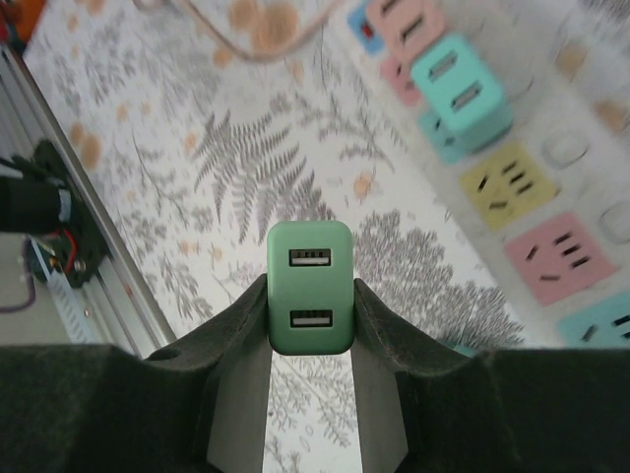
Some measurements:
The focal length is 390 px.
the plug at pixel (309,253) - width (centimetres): 2.5
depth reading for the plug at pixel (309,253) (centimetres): 11.6
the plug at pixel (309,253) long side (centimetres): 3.9
